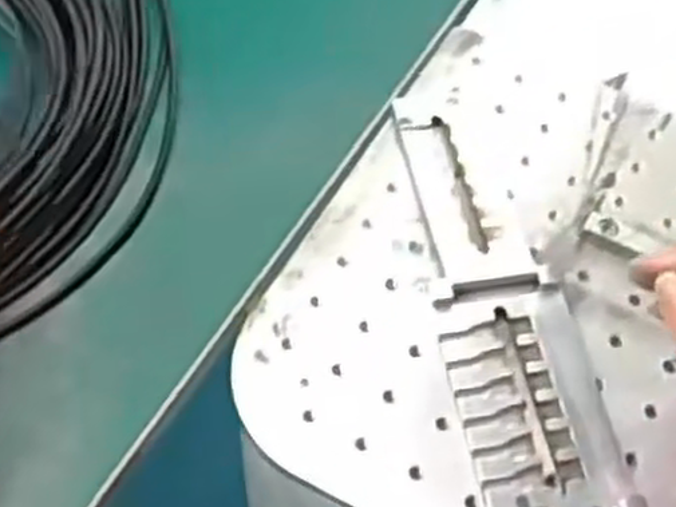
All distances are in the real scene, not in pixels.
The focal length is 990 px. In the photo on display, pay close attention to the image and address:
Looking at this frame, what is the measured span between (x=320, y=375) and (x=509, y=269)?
3.83 inches

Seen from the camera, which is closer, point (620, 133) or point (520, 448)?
point (520, 448)

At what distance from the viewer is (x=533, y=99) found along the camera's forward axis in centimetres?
51.8

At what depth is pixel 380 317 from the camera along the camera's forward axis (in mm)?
442

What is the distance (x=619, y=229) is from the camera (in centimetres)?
46.8

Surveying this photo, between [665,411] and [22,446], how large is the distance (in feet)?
0.883

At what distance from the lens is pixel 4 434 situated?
0.407m

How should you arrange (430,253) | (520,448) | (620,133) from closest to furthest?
(520,448), (430,253), (620,133)

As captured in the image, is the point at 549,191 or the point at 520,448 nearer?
the point at 520,448

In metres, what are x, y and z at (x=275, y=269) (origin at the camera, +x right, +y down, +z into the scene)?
(-0.029, 0.008, 0.453)

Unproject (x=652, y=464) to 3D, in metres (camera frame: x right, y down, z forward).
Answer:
(0.129, 0.087, 0.408)

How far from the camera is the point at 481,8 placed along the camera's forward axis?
56.2 centimetres

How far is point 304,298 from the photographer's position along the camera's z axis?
44.5 centimetres

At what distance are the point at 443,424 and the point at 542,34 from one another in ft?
0.819

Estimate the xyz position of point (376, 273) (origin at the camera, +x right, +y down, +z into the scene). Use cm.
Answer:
(1.8, 0.9, 45.5)

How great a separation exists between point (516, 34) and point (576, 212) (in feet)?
0.414

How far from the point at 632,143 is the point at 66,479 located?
0.315 m

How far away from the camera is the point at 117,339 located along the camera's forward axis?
1.417ft

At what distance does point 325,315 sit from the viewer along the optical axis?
0.442 metres

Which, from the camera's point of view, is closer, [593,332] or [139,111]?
[593,332]

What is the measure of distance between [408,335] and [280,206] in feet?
0.348

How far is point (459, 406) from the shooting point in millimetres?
416

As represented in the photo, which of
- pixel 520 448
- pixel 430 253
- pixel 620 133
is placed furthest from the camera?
pixel 620 133
